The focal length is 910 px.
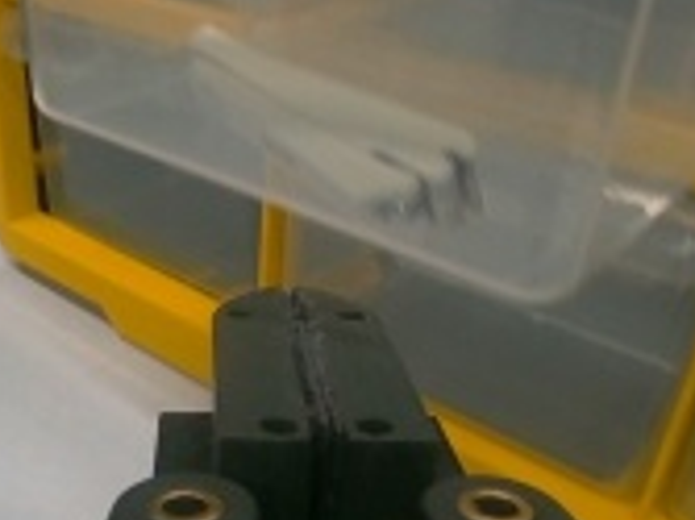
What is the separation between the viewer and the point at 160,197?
295mm

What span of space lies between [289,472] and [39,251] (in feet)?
0.90

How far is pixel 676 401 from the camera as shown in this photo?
209 millimetres

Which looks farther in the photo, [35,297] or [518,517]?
[35,297]

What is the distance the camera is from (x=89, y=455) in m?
0.26

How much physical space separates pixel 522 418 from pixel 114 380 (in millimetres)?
135

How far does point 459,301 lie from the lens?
9.39 inches

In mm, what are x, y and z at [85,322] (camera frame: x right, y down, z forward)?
(-97, 23, 324)

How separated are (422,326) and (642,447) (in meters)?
0.06

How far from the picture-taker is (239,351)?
0.10m

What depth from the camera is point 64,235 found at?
0.33 meters

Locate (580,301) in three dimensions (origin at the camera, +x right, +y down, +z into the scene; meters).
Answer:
(0.052, 0.010, 0.216)

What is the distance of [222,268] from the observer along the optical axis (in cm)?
28.9

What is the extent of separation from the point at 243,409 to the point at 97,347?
240mm

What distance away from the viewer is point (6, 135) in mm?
323

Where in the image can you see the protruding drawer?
(335, 97)

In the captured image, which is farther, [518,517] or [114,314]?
[114,314]
